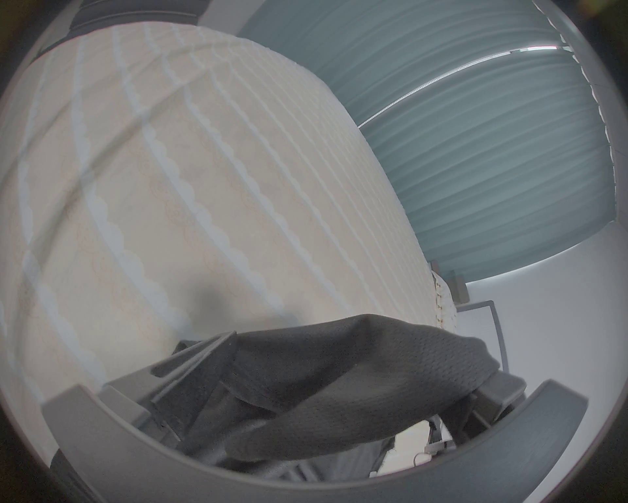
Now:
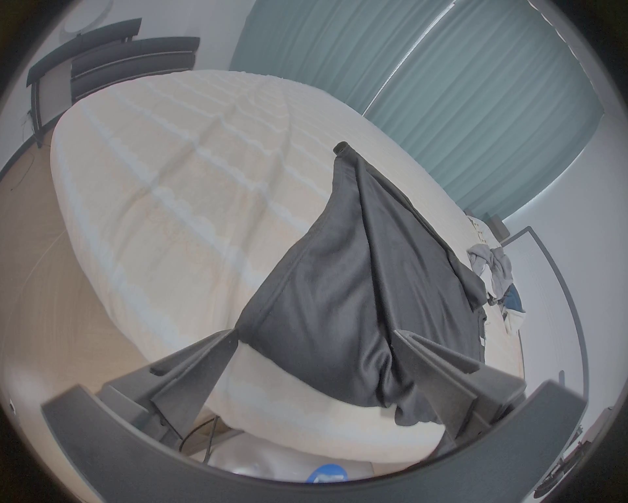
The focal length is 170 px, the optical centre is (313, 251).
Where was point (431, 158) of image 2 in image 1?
[416, 199]
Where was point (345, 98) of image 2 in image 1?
[348, 101]
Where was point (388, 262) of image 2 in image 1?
out of view
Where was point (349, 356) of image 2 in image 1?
out of view
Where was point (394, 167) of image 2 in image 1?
[355, 221]
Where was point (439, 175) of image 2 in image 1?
[418, 218]
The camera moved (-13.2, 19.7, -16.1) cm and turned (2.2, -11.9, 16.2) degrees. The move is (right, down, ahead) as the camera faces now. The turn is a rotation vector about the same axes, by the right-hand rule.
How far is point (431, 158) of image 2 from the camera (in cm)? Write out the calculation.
In image 1: (416, 199)
Lens distortion: too large to triangulate
Estimated depth ≈ 119.1 cm
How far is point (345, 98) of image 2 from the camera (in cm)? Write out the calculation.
In image 1: (348, 101)
Lens distortion: too large to triangulate
Estimated depth ≈ 116.1 cm
